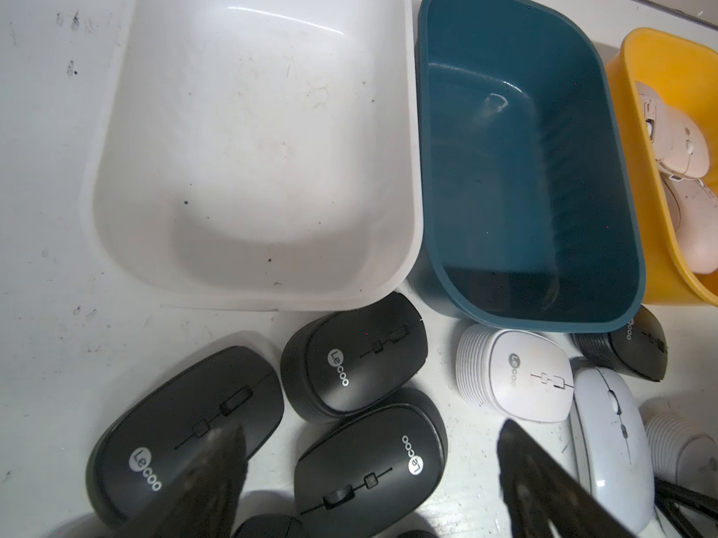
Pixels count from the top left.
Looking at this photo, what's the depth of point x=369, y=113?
~9.8 inches

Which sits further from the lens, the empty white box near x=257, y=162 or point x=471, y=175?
point x=471, y=175

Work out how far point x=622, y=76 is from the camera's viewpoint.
~9.8 inches

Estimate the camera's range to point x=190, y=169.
~8.3 inches

